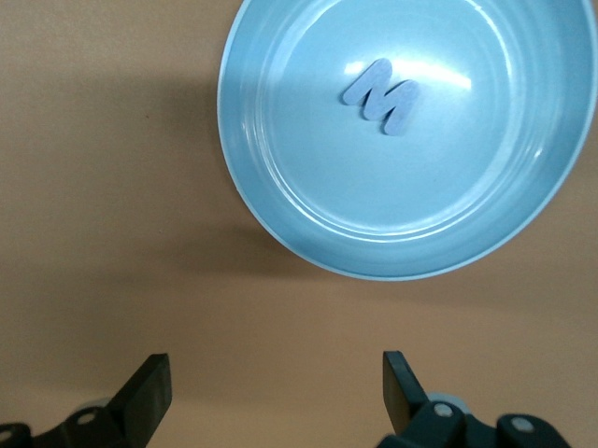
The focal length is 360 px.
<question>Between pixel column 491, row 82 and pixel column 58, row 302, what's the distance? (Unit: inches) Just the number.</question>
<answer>13.3</answer>
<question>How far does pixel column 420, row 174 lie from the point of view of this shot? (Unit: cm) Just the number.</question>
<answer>22.3</answer>
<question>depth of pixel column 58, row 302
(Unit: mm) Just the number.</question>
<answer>281</answer>
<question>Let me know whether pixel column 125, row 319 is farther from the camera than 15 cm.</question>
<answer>yes</answer>
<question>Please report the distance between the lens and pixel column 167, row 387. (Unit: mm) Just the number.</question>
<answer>147</answer>
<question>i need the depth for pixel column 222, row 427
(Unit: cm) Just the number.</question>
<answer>32.0</answer>
